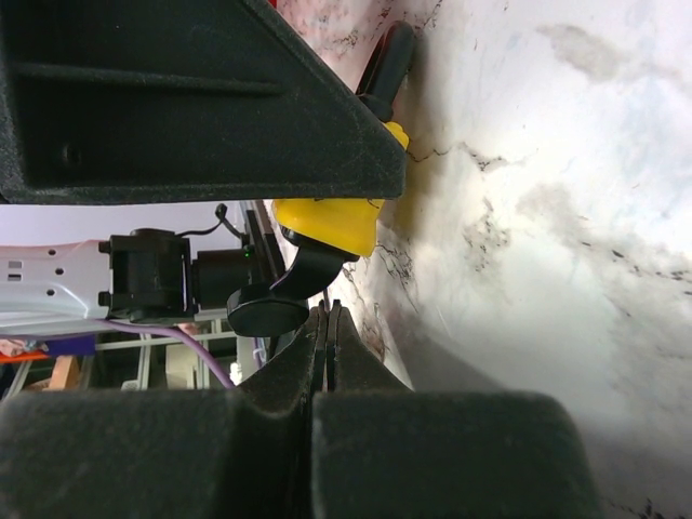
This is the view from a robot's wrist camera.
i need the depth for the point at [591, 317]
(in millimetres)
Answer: The point at [591, 317] sits about 70 millimetres away.
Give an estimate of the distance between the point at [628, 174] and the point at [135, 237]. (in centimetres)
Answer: That's roughly 39.9 centimetres.
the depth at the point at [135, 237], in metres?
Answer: Around 0.384 metres.
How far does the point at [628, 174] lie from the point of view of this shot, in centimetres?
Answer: Depth: 6.3 centimetres.
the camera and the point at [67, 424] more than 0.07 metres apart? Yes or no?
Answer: no
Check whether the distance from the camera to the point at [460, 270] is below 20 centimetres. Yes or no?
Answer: yes
